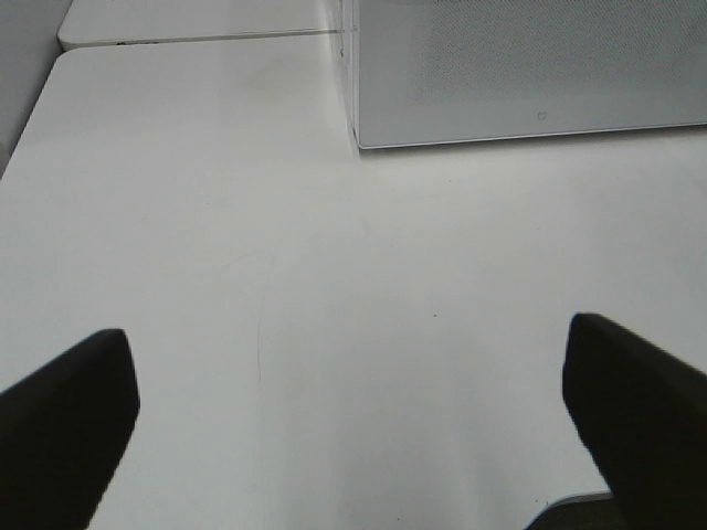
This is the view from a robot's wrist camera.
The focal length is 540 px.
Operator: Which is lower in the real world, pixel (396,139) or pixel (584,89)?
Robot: Pixel (396,139) is lower.
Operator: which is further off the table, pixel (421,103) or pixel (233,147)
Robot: Pixel (421,103) is higher.
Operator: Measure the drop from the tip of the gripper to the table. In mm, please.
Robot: I'd estimate 241 mm.
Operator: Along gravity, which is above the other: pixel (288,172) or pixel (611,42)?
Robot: Pixel (611,42) is higher.
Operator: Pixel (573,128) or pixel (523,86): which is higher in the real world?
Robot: Pixel (523,86) is higher.
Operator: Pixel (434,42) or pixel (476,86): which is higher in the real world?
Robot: It's pixel (434,42).
